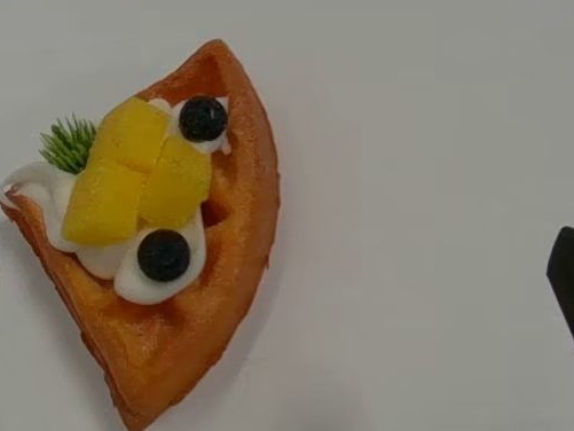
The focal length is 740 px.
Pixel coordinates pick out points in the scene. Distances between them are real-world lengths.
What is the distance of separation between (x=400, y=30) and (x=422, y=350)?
10.7 centimetres

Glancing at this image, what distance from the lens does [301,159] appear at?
24.3 centimetres

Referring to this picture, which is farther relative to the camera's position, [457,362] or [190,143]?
[457,362]

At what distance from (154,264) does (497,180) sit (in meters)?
0.114

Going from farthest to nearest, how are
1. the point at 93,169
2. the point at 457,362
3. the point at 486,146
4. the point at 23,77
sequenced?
the point at 23,77 > the point at 486,146 > the point at 457,362 > the point at 93,169

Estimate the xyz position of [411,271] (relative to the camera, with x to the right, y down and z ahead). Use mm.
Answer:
(37, 17, 227)

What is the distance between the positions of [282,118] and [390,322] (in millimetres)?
77

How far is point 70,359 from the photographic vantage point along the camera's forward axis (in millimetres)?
226

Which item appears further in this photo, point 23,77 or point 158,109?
point 23,77

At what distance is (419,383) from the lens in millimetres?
215

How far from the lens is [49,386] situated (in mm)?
224

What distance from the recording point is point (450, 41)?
0.253 meters

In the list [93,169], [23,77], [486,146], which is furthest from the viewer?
[23,77]

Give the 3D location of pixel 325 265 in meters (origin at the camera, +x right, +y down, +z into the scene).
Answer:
(0.011, 0.016, 0.230)

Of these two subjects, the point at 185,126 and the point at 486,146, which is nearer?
the point at 185,126

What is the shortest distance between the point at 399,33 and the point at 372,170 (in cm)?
4.9

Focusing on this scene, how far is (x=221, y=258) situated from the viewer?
193mm

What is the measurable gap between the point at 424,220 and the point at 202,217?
0.240 feet

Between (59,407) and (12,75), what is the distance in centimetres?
12.3

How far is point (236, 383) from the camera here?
8.63 inches

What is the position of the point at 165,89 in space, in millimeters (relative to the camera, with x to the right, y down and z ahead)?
(-34, -34, 204)

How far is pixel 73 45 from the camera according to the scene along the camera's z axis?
268 millimetres

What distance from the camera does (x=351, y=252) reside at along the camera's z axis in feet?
0.757
